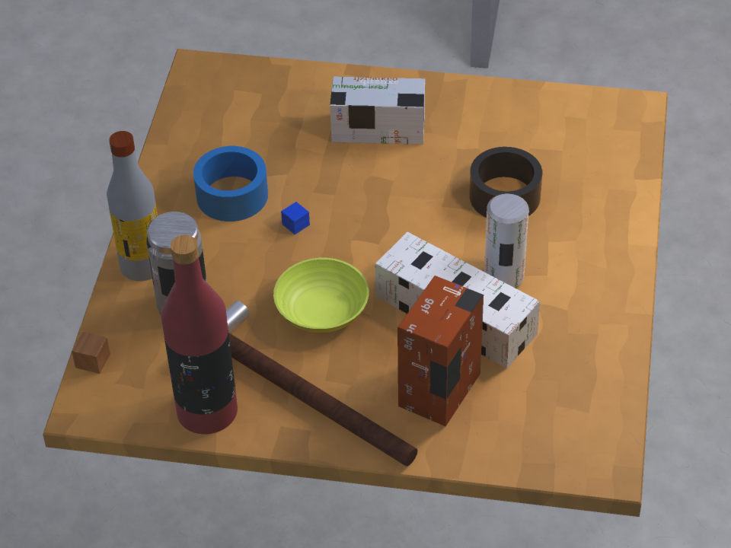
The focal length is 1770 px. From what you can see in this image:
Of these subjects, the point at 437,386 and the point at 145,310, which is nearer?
the point at 437,386

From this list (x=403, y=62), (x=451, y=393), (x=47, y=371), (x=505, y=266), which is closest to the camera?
(x=451, y=393)

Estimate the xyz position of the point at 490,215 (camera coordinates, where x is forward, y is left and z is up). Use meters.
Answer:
(2.239, -0.158, 0.074)

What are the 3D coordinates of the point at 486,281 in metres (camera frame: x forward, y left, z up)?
(2.251, -0.154, -0.010)

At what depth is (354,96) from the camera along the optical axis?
2482 millimetres

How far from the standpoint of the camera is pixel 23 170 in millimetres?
3822

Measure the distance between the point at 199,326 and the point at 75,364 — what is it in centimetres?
28.2

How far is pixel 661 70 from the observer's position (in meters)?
3.997

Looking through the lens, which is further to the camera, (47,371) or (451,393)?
(47,371)

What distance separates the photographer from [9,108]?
3.955 metres

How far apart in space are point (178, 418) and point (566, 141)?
2.340ft

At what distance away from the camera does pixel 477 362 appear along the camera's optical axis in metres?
2.202

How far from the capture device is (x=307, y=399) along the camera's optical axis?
7.181 feet

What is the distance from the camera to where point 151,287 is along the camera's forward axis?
2.345 meters

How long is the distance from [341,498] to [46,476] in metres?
0.550

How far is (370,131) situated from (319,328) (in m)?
0.380

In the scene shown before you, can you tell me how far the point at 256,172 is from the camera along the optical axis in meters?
2.440
